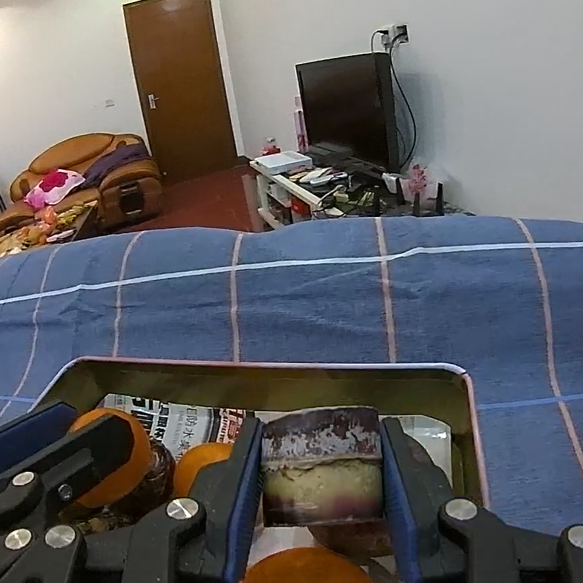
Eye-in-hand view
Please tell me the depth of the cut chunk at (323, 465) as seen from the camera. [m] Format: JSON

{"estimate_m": 0.095}

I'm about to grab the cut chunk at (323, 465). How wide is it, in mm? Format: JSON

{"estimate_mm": 30}

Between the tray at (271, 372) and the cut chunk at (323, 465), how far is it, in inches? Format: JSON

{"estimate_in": 3.5}

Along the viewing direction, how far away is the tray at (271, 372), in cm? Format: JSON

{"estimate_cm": 18.1}

